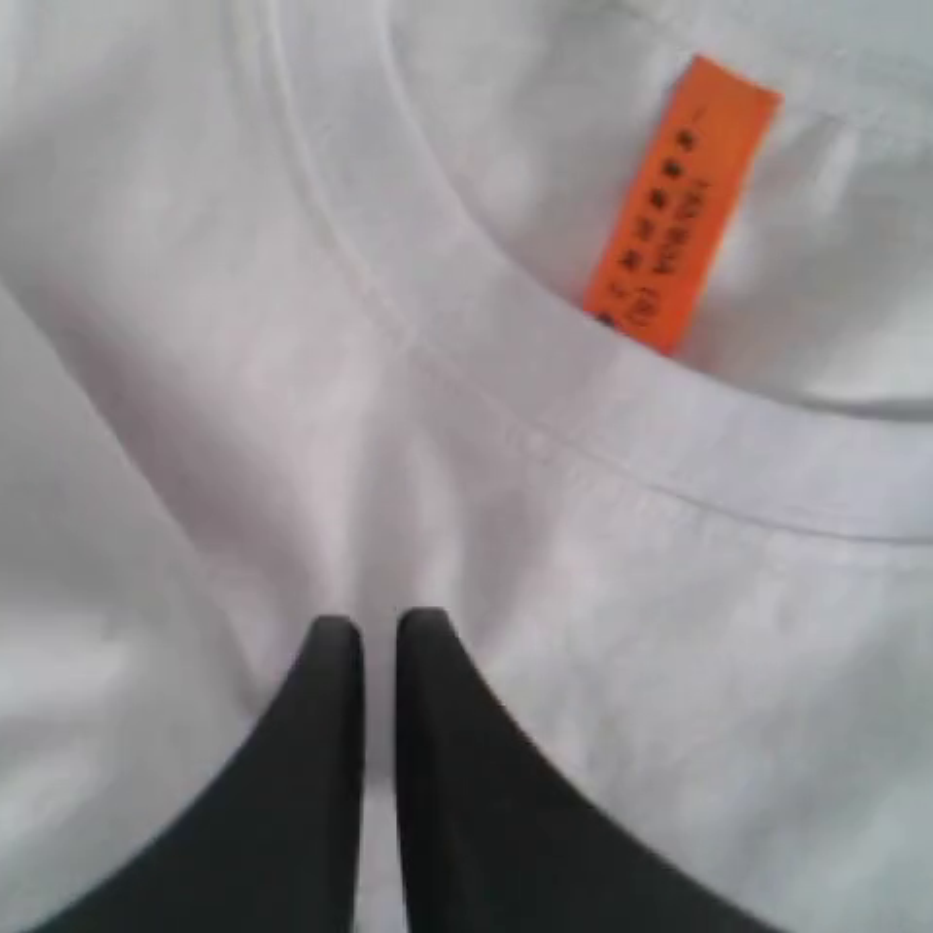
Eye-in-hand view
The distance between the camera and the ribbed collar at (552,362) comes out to 5.8 in.
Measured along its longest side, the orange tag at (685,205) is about 1.7 in.
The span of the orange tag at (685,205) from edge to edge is 0.6 in.
